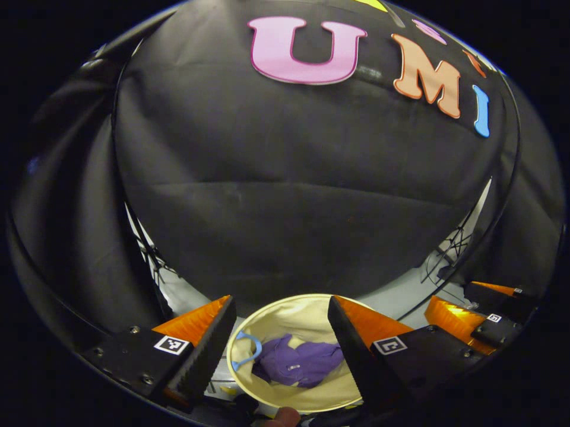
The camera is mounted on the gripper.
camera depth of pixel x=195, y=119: 342mm
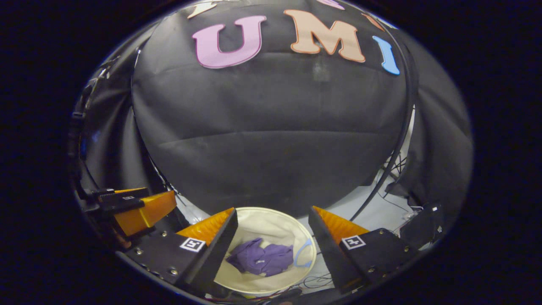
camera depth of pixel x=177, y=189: 593mm
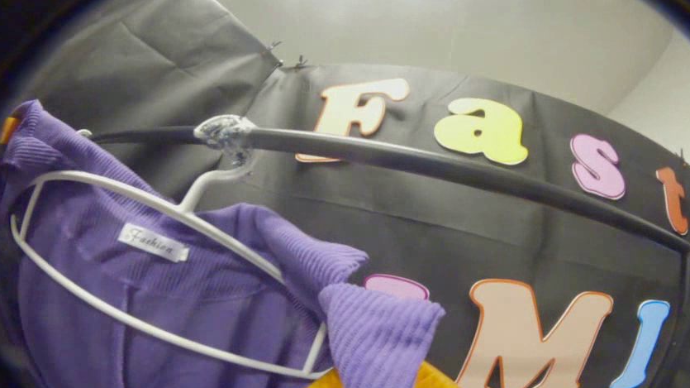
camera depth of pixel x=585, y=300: 321mm
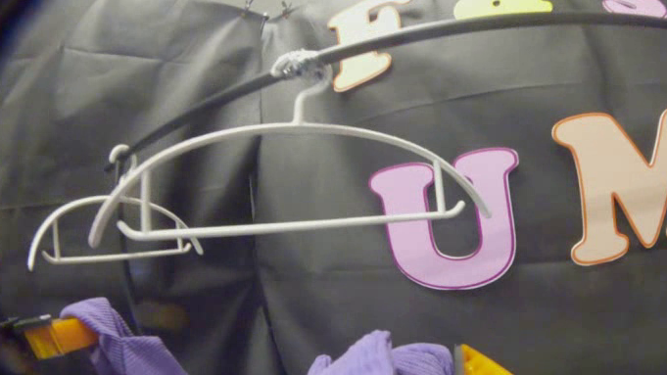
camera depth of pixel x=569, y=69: 459mm
